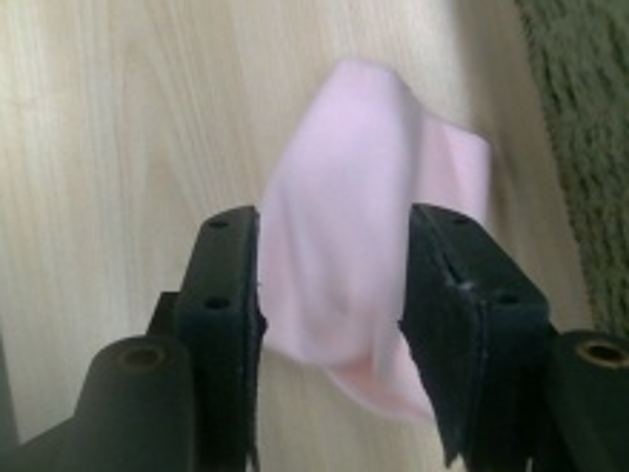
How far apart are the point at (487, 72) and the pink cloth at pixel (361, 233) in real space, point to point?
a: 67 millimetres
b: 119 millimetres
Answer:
a
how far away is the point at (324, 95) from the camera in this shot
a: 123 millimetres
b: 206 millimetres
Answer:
b
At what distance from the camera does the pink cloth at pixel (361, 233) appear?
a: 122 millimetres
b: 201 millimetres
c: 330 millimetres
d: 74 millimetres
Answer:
b
